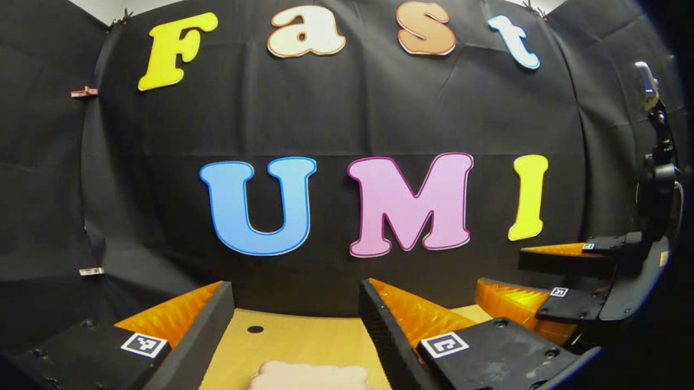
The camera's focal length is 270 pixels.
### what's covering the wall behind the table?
It's covered with black fabric.

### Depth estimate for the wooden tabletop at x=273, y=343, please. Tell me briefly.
The camera sees the wooden tabletop at x=273, y=343 at a depth of 69.7 cm.

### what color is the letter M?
The M is pink.

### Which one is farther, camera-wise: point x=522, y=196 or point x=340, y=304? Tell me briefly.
As for point x=522, y=196 and point x=340, y=304, the farther away is point x=340, y=304.

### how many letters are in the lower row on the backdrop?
There are three letters in the lower row.

